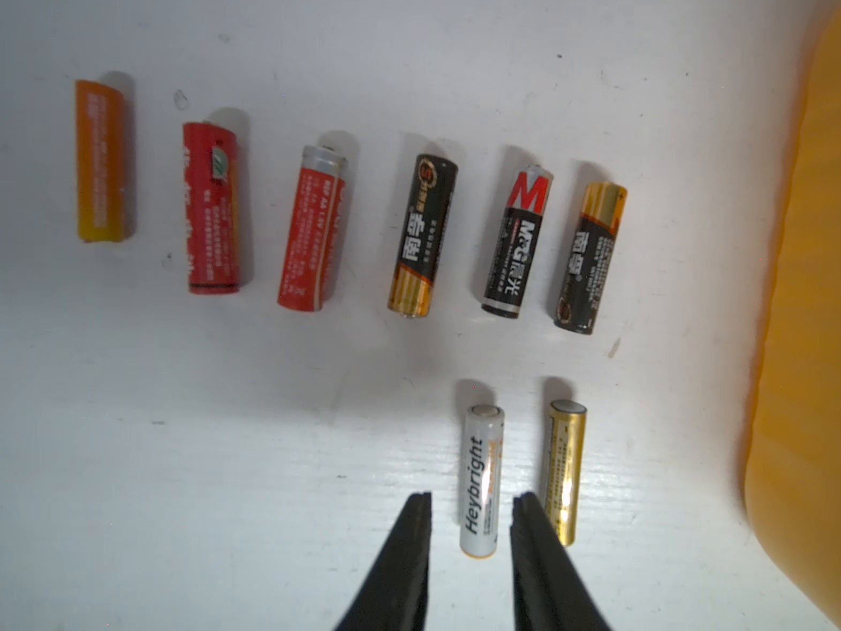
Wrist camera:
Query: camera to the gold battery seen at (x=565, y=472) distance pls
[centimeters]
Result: 12.9 cm
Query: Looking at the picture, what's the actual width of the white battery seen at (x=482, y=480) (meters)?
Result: 0.014 m
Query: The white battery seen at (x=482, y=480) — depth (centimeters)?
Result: 12.5 cm
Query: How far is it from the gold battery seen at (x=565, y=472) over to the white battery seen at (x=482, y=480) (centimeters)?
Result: 3.0 cm
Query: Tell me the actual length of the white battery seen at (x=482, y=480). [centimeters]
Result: 5.2 cm
